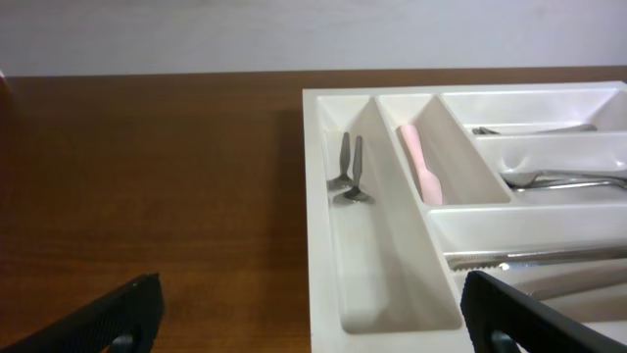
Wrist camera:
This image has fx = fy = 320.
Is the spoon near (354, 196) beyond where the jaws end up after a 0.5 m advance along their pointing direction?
no
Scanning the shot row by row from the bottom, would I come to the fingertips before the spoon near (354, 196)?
yes
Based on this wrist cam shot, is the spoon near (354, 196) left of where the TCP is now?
no
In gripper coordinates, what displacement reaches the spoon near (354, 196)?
0.041 m right / 0.092 m down / 0.218 m forward
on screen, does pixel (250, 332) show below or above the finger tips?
below
